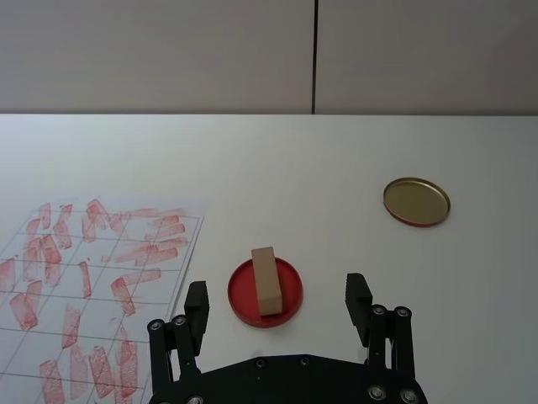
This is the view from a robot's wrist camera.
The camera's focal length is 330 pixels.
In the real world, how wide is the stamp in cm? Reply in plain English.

Something like 1.7 cm.

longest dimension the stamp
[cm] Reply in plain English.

Roughly 5.4 cm at its longest.

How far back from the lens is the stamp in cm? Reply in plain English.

Looks like 25.2 cm.

